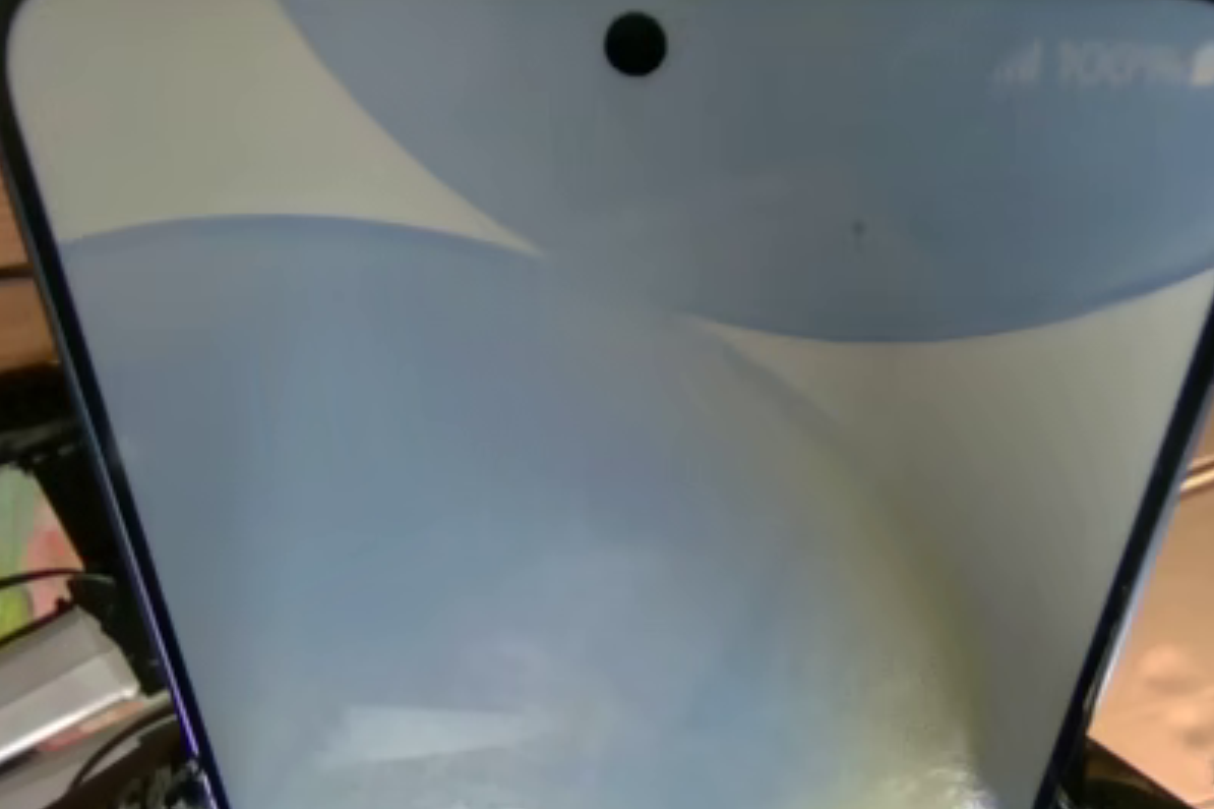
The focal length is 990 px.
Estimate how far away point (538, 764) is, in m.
0.084
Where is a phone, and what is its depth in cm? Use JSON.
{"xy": [648, 270], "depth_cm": 6.1}
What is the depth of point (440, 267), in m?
0.062
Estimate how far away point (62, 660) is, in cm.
50.8
